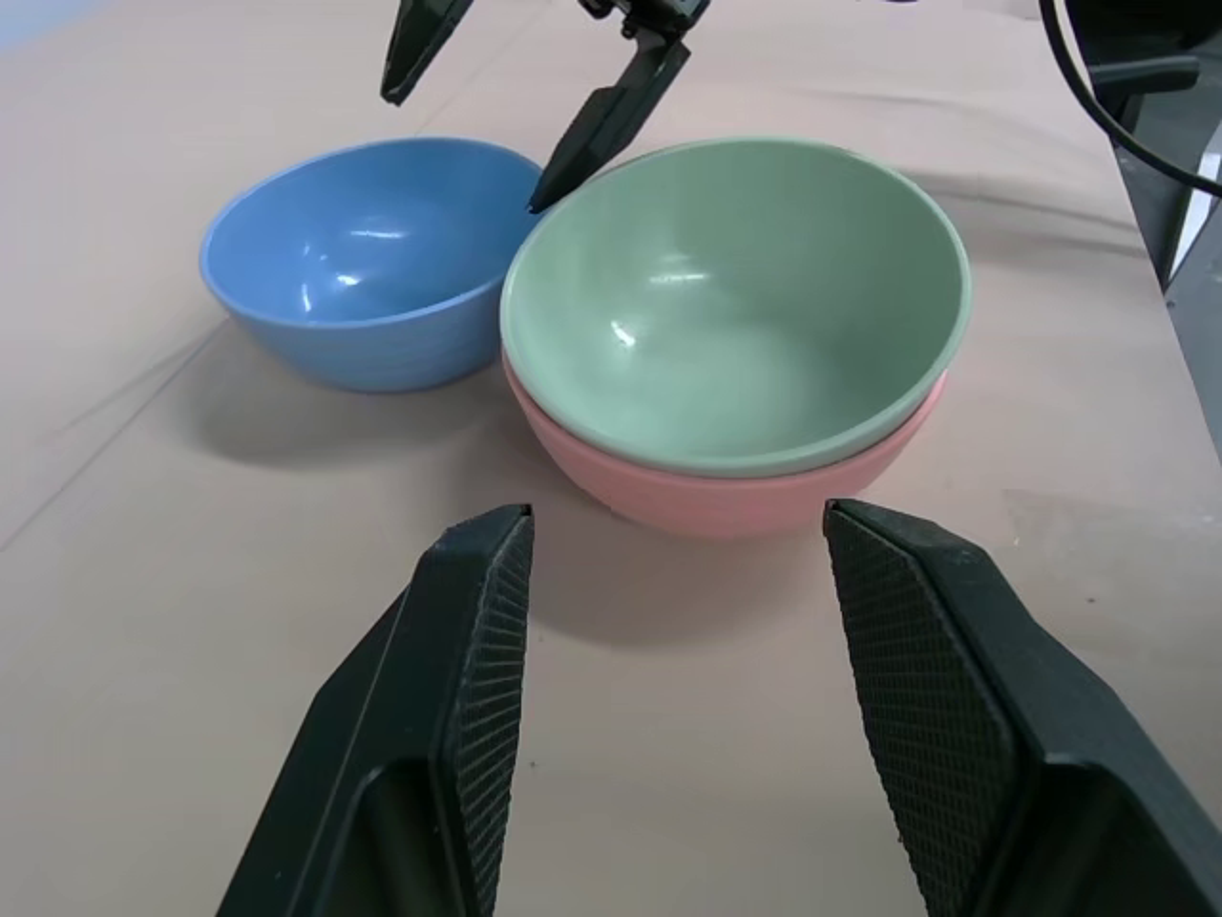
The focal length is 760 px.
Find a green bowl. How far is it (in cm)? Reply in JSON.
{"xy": [736, 306], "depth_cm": 29.8}
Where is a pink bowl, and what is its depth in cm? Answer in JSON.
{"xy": [707, 507], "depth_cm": 20.9}
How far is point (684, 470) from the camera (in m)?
0.198
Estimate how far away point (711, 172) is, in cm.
28.2
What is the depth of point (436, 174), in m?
0.342
